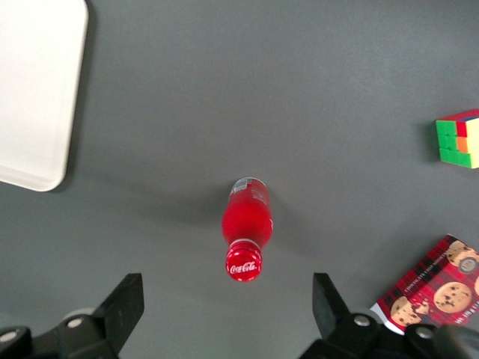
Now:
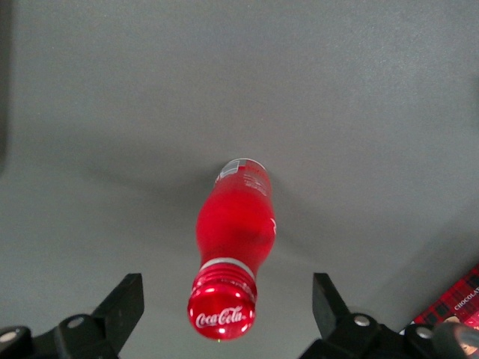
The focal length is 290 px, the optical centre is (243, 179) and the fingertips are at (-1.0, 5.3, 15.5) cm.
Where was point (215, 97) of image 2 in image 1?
[230, 134]
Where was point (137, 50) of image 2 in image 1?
[176, 100]
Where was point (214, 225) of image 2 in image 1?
[235, 222]
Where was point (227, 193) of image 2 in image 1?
[241, 203]
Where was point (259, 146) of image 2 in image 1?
[261, 169]
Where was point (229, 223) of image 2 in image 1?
[244, 221]
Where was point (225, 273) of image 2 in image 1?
[245, 245]
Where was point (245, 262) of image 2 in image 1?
[256, 241]
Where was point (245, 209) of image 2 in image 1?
[253, 212]
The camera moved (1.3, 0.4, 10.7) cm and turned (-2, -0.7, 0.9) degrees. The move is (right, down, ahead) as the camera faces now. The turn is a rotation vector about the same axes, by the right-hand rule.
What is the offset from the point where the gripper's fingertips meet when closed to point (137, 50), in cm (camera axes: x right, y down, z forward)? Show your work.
Same point in image 1: (176, 100)
Lens distortion: small
With the camera's turn undone = (176, 100) rotated by (2, 0.7, -0.9) degrees = (178, 90)
Disparity in x = 178 − 137 = 41 px
Pixels from centre = 178 − 243 = -65 px
Depth = (focal length × move right − pixels from centre × move ahead) ÷ disparity = (290 × 1.3 − (-65) × 10.7) ÷ 41 = (377 − (-695.5)) ÷ 41 = 1072.5 ÷ 41 = 26.2 cm
Right of the camera ≈ -9.6 cm
Down from the camera ≈ -11.8 cm
Offset = (right, down, depth) − fingertips = (-9.6, -11.8, 26.2) − (-1.0, 5.3, 15.5) = (-8.6, -17.1, 10.7) cm
Between the fingers? no
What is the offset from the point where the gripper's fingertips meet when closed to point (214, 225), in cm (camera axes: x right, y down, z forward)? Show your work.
Same point in image 1: (235, 222)
Lens distortion: small
With the camera's turn undone = (235, 222) rotated by (2, 0.7, -0.9) degrees = (239, 212)
Disparity in x = 239 − 214 = 25 px
Pixels from centre = 239 − 243 = -4 px
Depth = (focal length × move right − pixels from centre × move ahead) ÷ disparity = (290 × 1.3 − (-4) × 10.7) ÷ 25 = (377 − (-42.8)) ÷ 25 = 419.8 ÷ 25 = 16.8 cm
Right of the camera = (x − centre x) × depth ÷ focal length = (214 − 243) × 16.8 ÷ 290 = -1.7 cm
Down from the camera = (y − centre y) × depth ÷ focal length = (225 − 179) × 16.8 ÷ 290 = 2.7 cm
Offset = (right, down, depth) − fingertips = (-1.7, 2.7, 16.8) − (-1.0, 5.3, 15.5) = (-0.7, -2.6, 1.3) cm
Between the fingers? no
